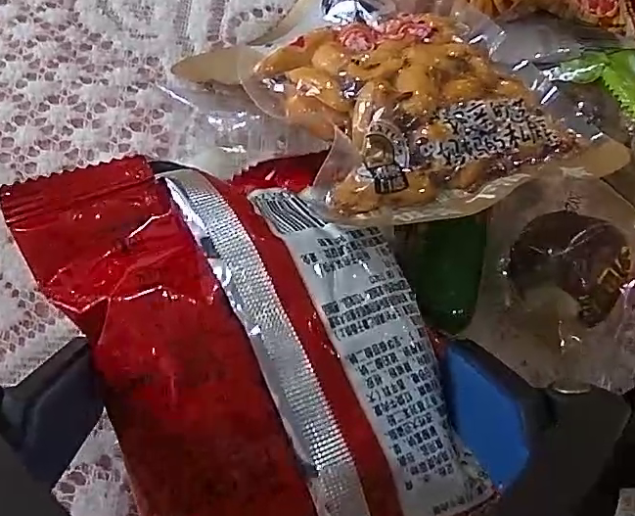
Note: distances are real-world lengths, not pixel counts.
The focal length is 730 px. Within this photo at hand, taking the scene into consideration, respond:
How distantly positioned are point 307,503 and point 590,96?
0.511 ft

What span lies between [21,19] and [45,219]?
98 millimetres

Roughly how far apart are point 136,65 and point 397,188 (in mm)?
95

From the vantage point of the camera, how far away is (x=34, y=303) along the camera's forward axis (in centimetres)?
17.5

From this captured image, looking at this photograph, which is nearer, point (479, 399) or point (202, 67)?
point (479, 399)

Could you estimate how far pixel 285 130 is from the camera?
199 millimetres

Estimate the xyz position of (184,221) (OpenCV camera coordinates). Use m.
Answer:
(-0.027, -0.007, 0.144)

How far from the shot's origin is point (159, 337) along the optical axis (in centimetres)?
13.2

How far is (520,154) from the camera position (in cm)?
17.9

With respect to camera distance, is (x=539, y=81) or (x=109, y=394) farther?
(x=539, y=81)

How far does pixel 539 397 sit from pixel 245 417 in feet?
0.172

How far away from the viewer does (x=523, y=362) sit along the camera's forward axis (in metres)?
0.201

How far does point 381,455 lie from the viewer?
0.134m

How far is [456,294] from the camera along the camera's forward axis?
0.185 metres

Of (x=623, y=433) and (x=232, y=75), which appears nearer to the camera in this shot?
(x=623, y=433)

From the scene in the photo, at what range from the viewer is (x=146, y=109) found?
8.02 inches

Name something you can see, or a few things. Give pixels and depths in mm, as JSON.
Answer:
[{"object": "peanut pack", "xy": [415, 105], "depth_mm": 173}, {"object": "red foil packet", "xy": [201, 309], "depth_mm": 135}]

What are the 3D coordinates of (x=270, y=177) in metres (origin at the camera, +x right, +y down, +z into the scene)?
(-0.011, -0.018, 0.165)
